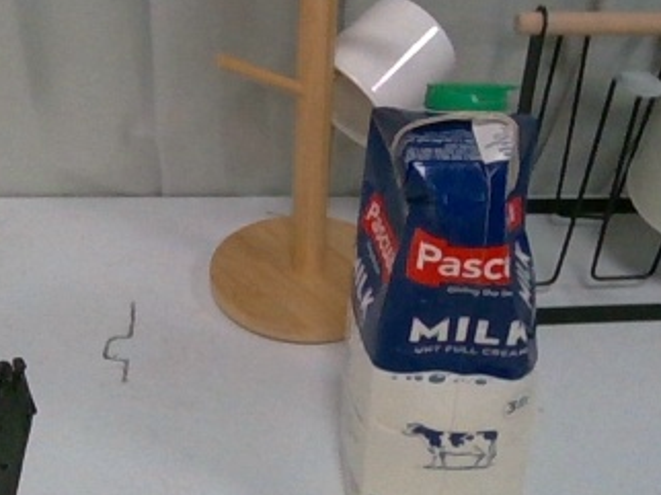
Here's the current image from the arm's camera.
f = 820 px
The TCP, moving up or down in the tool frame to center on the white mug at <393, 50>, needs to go 9.1 cm down.
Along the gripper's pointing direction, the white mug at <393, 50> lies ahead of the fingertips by 36.5 cm.
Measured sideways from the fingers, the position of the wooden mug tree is 0.4 cm left.
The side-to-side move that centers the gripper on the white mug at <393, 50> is 6.0 cm right.
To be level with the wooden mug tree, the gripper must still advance 34.8 cm.
